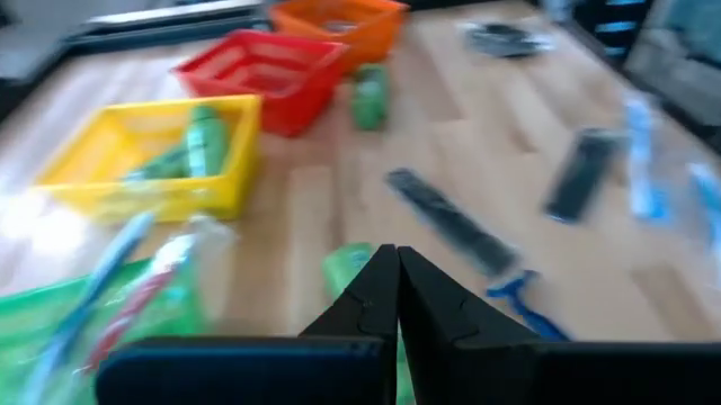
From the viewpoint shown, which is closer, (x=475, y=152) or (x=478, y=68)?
(x=475, y=152)

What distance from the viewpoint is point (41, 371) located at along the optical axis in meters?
0.174

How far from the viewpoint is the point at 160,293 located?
19.4 cm

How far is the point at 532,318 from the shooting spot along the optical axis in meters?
0.218

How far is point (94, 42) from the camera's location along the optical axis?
573 millimetres

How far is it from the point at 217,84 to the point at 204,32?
29.6 cm

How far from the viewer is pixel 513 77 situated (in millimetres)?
419

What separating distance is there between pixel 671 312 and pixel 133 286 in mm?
306

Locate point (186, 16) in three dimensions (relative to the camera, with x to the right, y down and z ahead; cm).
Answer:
(-30.2, -32.5, 61.8)

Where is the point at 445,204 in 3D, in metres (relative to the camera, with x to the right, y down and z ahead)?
(0.066, -0.001, 0.291)

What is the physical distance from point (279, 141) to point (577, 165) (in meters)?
0.274

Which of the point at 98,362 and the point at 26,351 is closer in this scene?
the point at 98,362

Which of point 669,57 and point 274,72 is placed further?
point 669,57

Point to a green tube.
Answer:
(350, 270)

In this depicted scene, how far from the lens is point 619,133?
0.331m

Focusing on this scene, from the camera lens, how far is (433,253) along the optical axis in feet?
0.854

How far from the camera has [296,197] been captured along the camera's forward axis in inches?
12.31

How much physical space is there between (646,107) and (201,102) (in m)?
0.416
